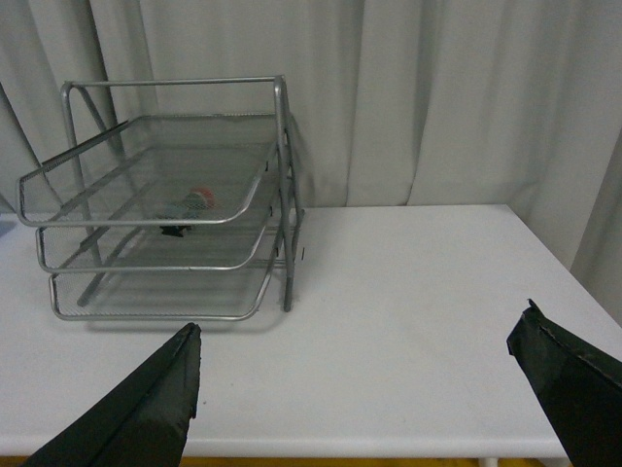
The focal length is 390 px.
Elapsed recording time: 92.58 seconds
> I'd like the distance from the camera to the spot at (540, 264). No need to be exact. Use a full sentence.
The image puts the spot at (540, 264) at a depth of 57 centimetres.
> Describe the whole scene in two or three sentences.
A silver wire mesh rack with three tiers stands on the left of a white table, with a small dark and red item inside it. The rest of the tabletop is mostly empty, and pale grey curtains hang behind it. Two dark gripper fingers reach in from the bottom of the view.
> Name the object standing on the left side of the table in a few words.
A three-tier metal mesh tray rack
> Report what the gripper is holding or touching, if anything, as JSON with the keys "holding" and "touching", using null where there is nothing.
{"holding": null, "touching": null}
> Estimate how far from the lens the spot at (416, 95) is. No need to be exact. Use a full sentence.
Relative to the camera, the spot at (416, 95) sits at a depth of 63 centimetres.
> Check whether the distance from the camera to the rack at (282, 194) is below 70 centimetres.
yes
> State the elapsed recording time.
The elapsed recording time is 92.58 seconds.
